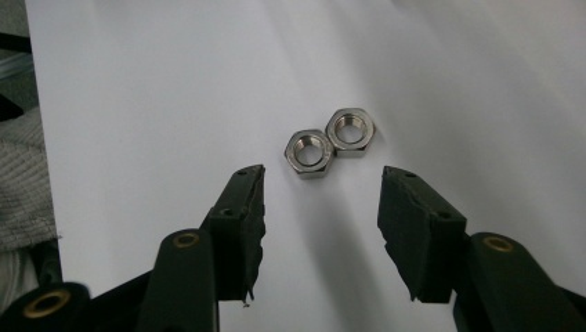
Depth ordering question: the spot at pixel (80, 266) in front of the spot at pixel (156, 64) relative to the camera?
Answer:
yep
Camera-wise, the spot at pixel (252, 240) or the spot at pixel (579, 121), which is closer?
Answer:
The spot at pixel (252, 240) sits closer.
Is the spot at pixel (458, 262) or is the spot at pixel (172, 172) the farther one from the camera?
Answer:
The spot at pixel (172, 172) is the more distant one.
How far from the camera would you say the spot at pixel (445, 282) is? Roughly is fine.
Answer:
The depth is 7 cm.
